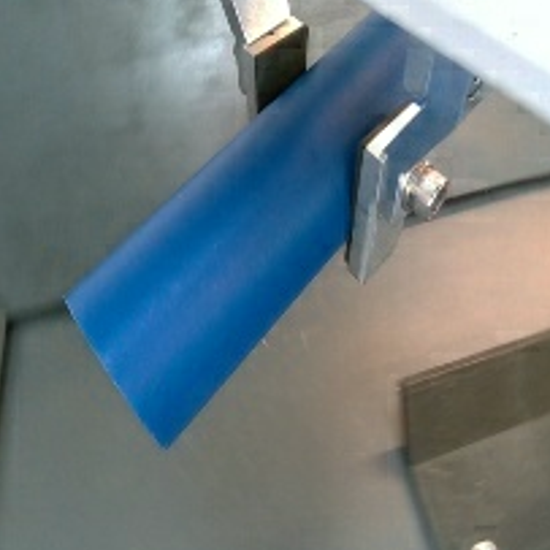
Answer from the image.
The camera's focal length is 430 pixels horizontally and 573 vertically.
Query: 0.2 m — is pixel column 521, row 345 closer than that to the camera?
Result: No
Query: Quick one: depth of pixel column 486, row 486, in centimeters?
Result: 24.0
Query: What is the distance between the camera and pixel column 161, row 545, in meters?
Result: 0.241
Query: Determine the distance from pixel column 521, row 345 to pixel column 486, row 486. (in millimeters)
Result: 67
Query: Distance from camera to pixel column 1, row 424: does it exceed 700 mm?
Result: No
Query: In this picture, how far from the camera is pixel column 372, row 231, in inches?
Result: 4.8
